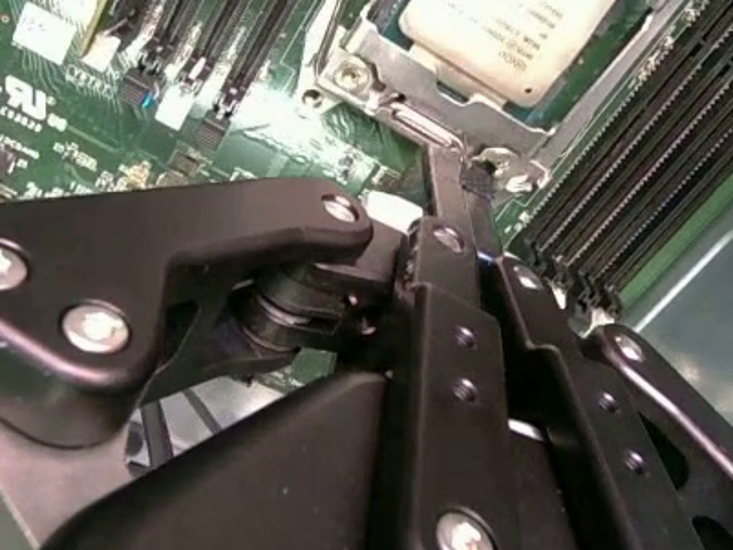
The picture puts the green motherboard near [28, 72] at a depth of 18.8 cm.
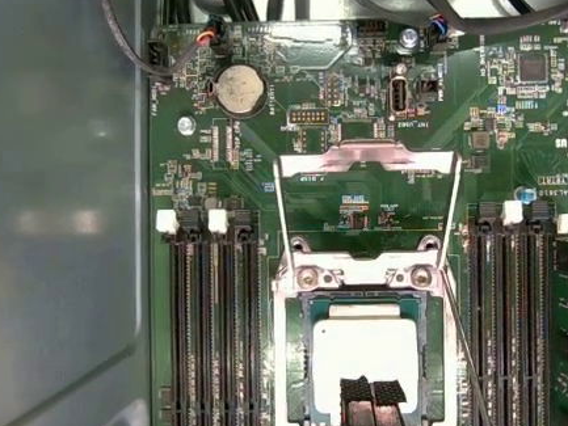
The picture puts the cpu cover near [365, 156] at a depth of 21.3 cm.
